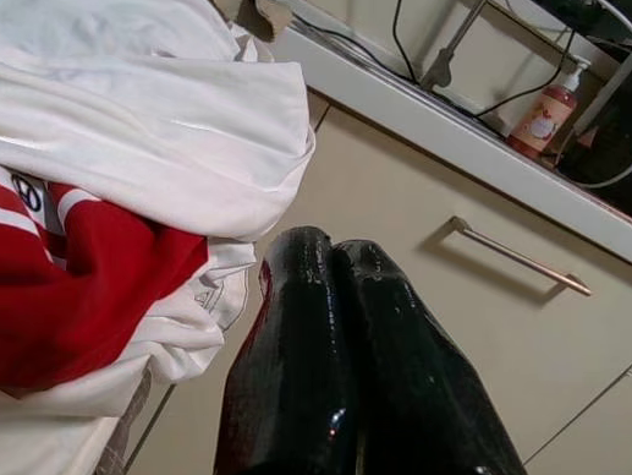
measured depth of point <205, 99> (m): 0.291
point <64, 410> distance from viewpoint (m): 0.186
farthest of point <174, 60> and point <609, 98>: point <609, 98>
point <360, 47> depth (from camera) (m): 0.951
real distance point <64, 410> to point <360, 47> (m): 0.896
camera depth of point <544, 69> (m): 1.008
